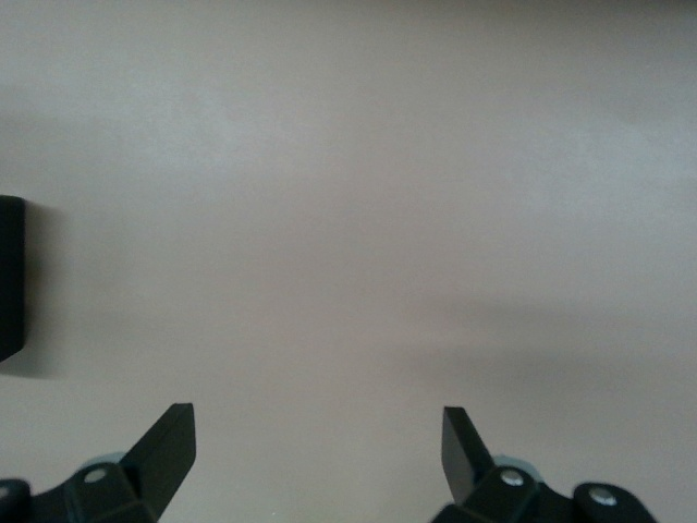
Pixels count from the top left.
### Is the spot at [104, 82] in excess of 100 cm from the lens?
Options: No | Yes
No

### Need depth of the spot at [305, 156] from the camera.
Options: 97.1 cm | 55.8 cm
55.8 cm

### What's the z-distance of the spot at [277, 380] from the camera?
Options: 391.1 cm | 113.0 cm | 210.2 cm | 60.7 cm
60.7 cm

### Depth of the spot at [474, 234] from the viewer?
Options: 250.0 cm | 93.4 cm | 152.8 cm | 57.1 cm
57.1 cm

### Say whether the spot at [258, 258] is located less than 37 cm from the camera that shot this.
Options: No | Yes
No

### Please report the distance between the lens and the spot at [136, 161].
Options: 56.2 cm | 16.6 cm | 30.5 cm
56.2 cm

